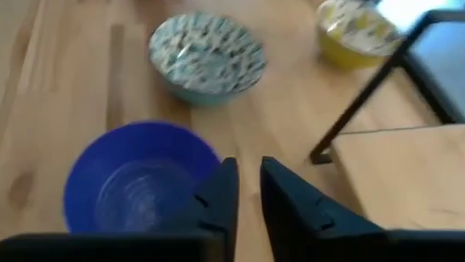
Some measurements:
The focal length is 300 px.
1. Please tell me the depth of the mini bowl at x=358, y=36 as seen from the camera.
43.3 centimeters
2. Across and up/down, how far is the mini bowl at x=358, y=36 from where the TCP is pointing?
Right 18.9 centimeters and up 1.6 centimeters
